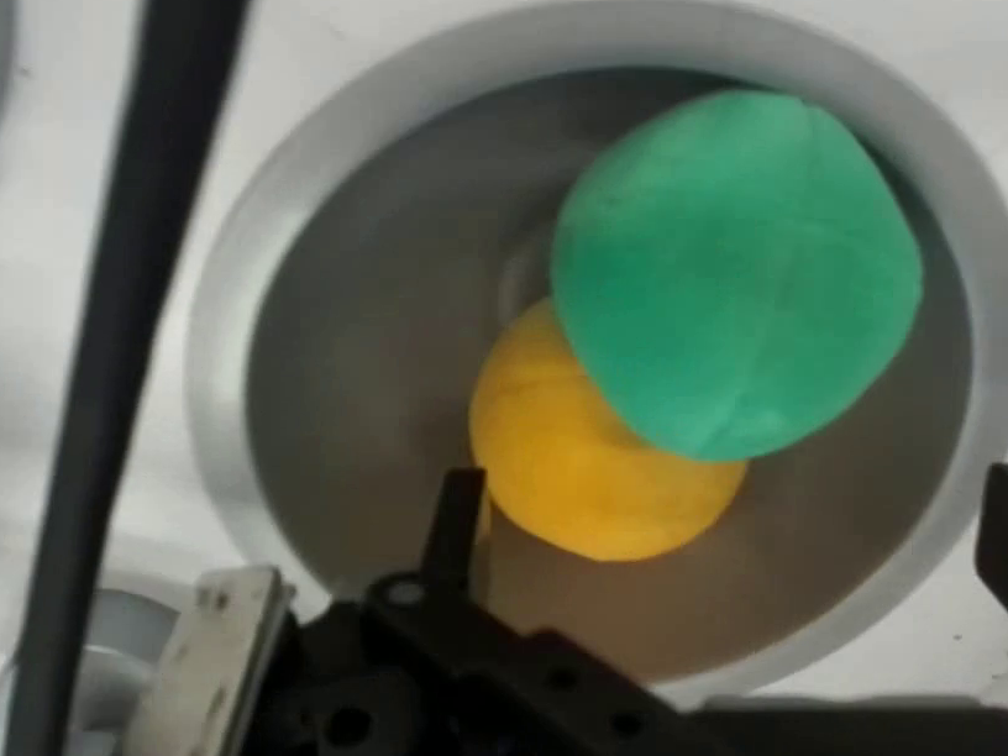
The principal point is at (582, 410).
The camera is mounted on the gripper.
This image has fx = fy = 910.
Can you work out the 3D position of the green plushie relative to the camera? Please use x right, y down, z forward and give the numbers in millimetres.
Answer: 25, -23, 142
What translation vector, in millimetres, points from the camera to the yellow ball? Axes: x right, y down, z forward.
Answer: 7, 18, 181
